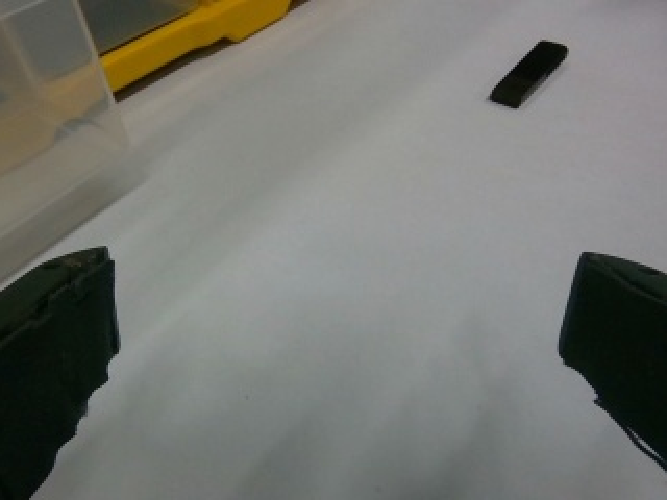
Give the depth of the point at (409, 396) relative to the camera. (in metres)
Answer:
0.14 metres
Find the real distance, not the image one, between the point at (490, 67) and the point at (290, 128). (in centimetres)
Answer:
13 centimetres
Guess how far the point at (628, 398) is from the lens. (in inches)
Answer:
3 inches
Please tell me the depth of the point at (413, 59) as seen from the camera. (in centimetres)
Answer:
28 centimetres
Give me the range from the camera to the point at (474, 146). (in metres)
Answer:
0.22 metres
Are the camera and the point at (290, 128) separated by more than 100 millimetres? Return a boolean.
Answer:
true
